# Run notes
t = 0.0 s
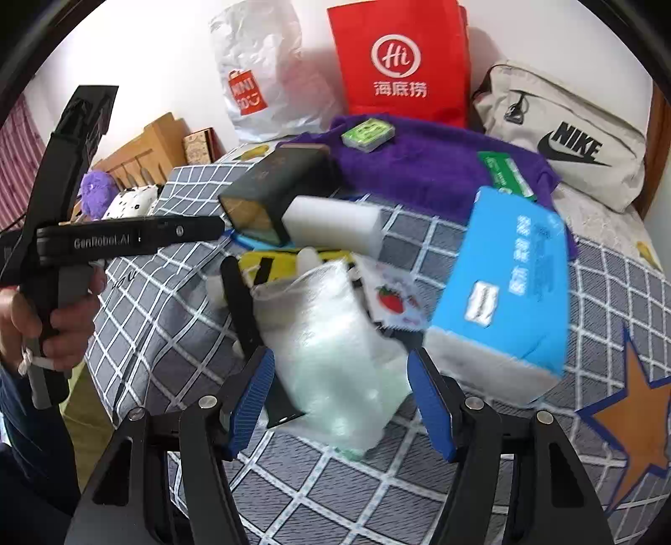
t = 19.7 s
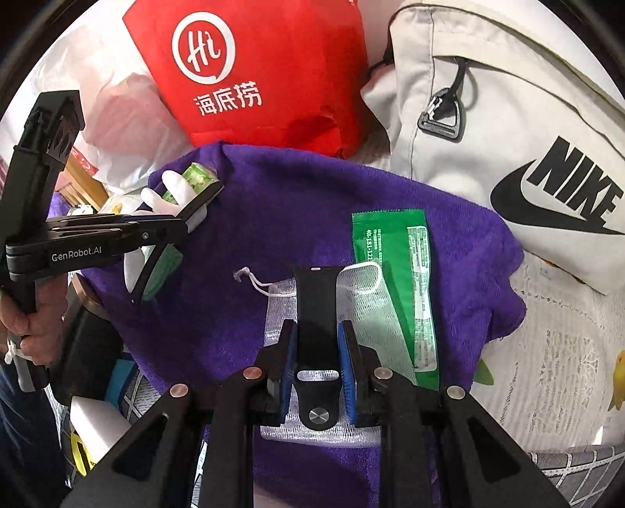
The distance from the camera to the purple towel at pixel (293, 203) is 8 in.
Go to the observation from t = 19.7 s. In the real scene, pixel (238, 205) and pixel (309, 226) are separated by 3 in, point to point.
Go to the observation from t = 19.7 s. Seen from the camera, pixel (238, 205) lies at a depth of 9 in.
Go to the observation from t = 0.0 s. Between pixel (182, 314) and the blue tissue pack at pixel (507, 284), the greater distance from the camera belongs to pixel (182, 314).
